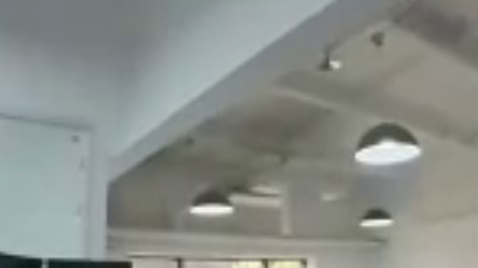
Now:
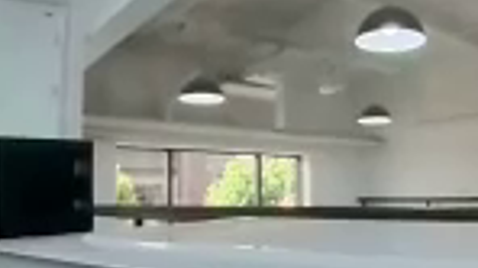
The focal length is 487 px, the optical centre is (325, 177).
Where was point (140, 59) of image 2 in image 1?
[152, 173]
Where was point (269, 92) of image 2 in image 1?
[274, 200]
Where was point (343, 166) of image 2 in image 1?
[347, 267]
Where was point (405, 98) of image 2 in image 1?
[404, 200]
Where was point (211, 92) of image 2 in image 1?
[220, 203]
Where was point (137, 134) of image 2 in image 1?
[148, 243]
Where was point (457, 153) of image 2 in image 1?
[457, 250]
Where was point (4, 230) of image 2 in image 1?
out of view
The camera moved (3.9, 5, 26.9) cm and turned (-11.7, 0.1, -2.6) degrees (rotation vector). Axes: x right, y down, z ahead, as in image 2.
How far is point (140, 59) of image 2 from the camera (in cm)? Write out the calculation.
Same point in image 1: (152, 173)
Lens distortion: too large to triangulate
Estimated depth ≈ 469.4 cm
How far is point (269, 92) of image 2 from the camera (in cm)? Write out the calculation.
Same point in image 1: (274, 200)
Lens distortion: small
Without the rotation = (274, 200) rotated by (11.7, -0.1, 2.6) degrees = (274, 98)
Disparity in y = 98 - 92 = 6 px, too small to triangulate
Estimated depth ≈ 525.0 cm
